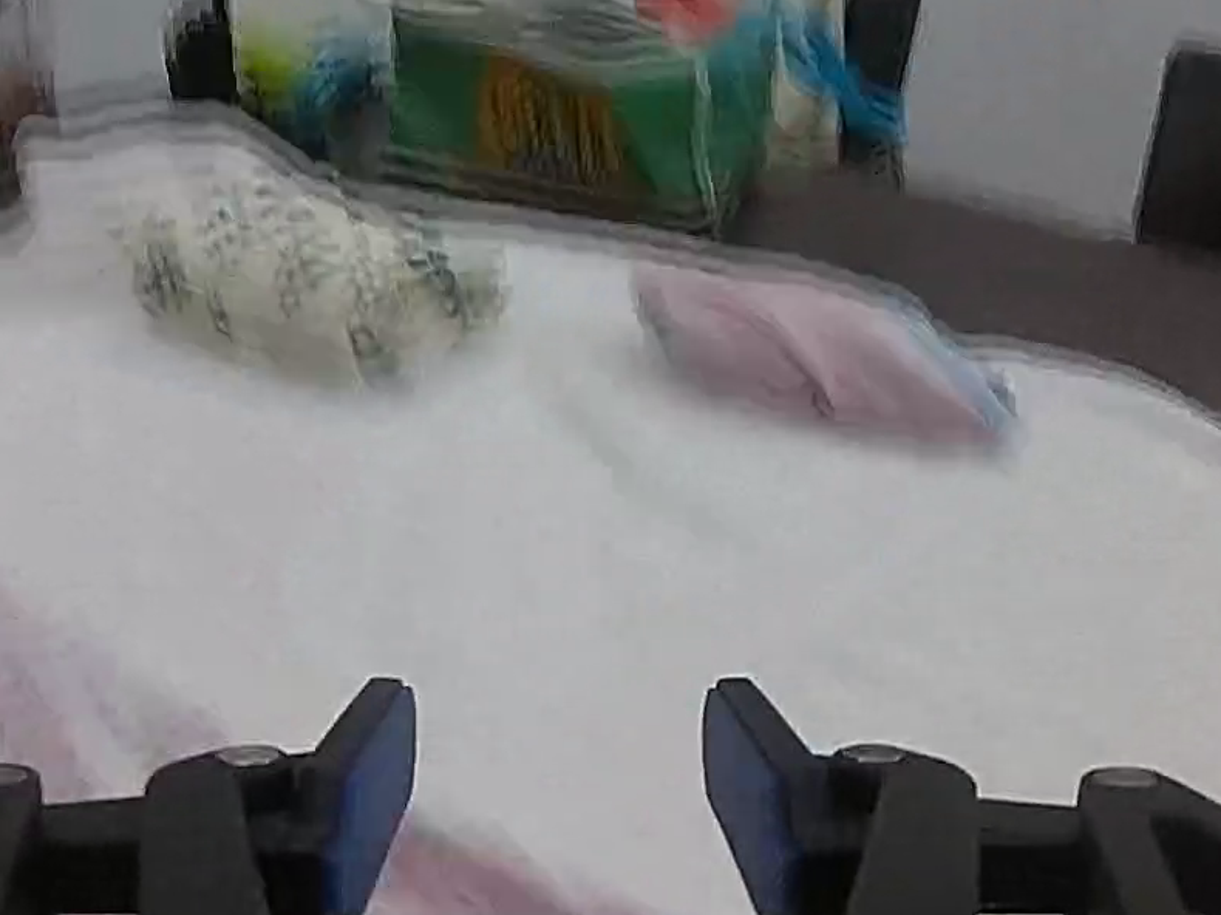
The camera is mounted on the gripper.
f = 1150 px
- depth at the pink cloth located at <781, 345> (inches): 20.9
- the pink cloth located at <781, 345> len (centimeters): 18.4
